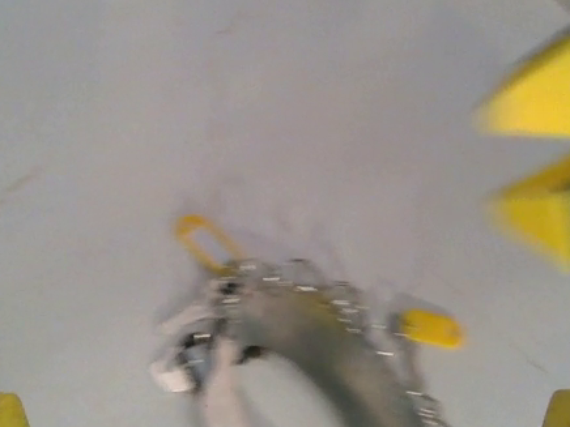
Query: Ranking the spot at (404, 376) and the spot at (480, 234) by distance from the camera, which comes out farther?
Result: The spot at (480, 234)
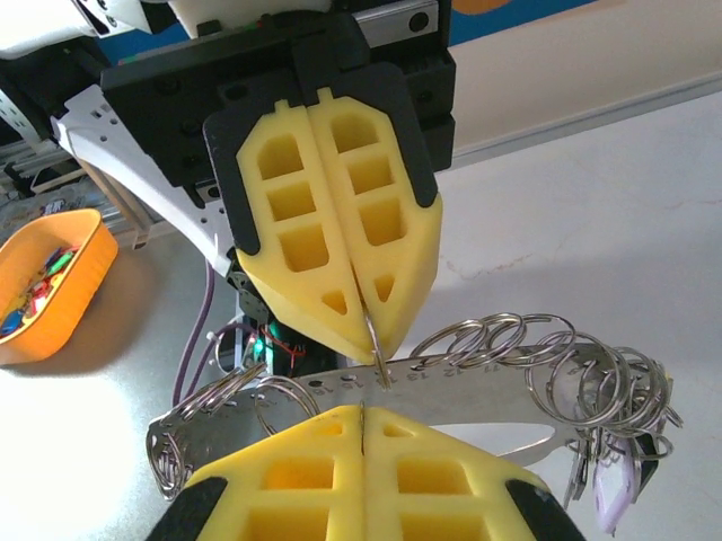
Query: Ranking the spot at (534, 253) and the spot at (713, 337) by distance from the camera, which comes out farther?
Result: The spot at (534, 253)
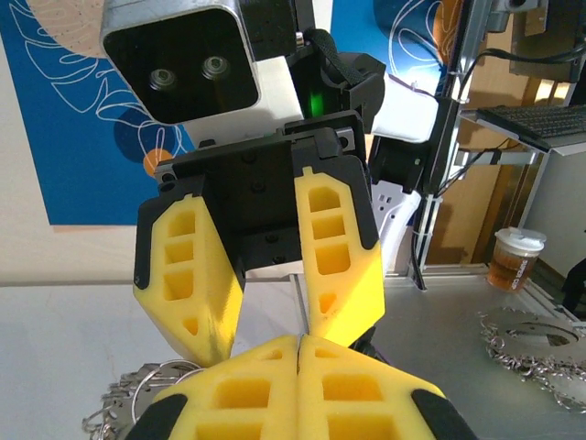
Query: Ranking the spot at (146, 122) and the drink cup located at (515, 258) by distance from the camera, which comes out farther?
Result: The drink cup located at (515, 258)
